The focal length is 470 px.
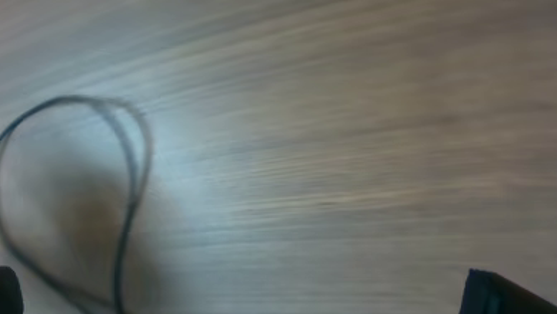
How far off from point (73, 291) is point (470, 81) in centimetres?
36.5

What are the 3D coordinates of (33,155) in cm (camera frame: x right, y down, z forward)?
(-23.8, -0.1, 43.7)

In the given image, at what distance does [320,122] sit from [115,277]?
0.219 meters

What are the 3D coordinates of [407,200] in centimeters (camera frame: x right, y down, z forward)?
(8.6, 2.8, 32.0)

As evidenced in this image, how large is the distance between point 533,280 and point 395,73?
0.153 metres

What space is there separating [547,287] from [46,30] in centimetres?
46.5

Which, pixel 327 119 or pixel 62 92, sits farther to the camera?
pixel 62 92

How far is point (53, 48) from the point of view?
0.436 metres

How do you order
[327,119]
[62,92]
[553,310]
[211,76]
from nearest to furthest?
[553,310] < [327,119] < [211,76] < [62,92]

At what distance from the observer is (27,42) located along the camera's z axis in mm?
449

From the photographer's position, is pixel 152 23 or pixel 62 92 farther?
pixel 62 92

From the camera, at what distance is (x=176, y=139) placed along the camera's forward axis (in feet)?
1.257

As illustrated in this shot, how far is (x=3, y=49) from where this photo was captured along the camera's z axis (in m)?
0.460

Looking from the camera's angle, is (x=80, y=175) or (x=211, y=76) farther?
(x=80, y=175)

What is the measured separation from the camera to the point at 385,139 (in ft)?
1.072

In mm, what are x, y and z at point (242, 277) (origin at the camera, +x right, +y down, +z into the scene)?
(-28, 90, 357)

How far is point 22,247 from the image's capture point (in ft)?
1.426

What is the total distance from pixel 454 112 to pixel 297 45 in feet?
0.402

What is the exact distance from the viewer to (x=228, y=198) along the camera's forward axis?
365 millimetres

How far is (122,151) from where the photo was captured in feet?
1.316

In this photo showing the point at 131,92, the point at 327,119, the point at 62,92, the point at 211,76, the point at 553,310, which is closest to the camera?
the point at 553,310

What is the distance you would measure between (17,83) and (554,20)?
1.523 ft

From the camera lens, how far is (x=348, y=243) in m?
0.332
